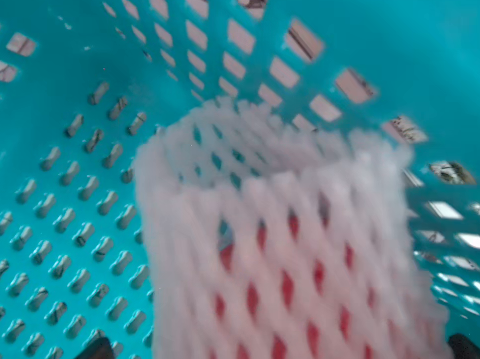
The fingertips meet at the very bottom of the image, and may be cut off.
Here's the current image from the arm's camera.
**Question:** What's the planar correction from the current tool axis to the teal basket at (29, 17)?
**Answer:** 3.1 in left; 3.1 in up

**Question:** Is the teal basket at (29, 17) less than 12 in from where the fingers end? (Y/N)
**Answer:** Y

